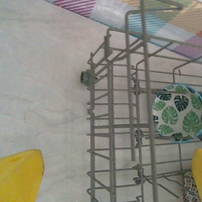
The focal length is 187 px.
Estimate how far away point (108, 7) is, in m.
0.427
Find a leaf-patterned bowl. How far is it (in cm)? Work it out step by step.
Pixel: (178, 111)
Opposite edges: (179, 84), (179, 141)
Size in the image = 141 - 84 = 57 px
Real size ≈ 12.6 cm
Depth = focal length * real size / size in the image = 187 * 12.6 / 57 = 41.3 cm
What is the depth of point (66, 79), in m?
0.396
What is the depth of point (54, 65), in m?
0.392
